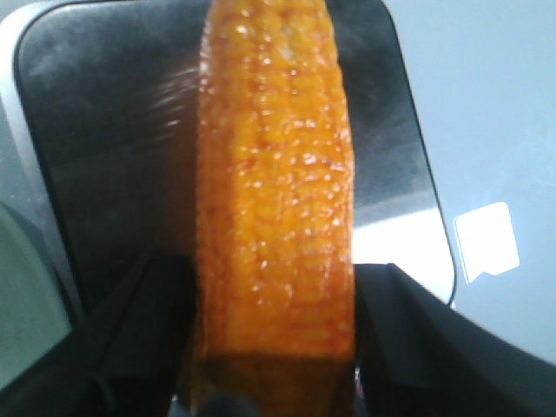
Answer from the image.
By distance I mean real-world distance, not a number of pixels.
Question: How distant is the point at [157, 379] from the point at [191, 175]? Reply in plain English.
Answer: distance from the point at [191, 175] to the point at [157, 379] is roughly 2.8in

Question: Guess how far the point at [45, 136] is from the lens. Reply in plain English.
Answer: The camera depth at the point at [45, 136] is 4.7in.

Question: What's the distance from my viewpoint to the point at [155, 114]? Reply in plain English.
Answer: Along the camera's viewing axis, the point at [155, 114] is 5.2in out.

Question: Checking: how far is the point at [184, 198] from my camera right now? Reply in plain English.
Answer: Seen from the camera, the point at [184, 198] lies at a depth of 5.3in.

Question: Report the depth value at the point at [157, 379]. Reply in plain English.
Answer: From the lens, the point at [157, 379] is about 3.1in away.

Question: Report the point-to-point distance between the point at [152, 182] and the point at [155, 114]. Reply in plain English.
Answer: Going straight from the point at [152, 182] to the point at [155, 114] covers 0.8in.

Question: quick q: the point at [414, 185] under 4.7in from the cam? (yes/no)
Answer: no

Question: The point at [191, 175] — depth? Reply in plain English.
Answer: The camera sees the point at [191, 175] at a depth of 5.4in.

